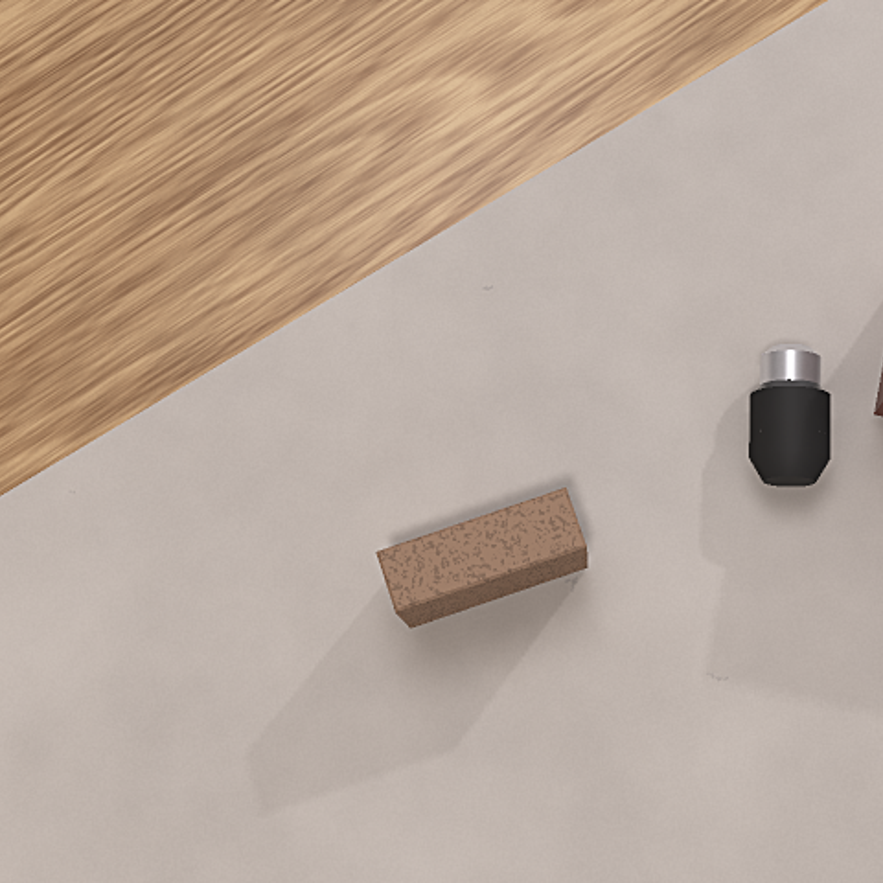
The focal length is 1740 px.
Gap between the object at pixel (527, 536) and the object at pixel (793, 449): 0.054 m
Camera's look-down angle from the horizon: 77°
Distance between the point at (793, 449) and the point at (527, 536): 0.081 m
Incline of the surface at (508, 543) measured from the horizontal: 0°
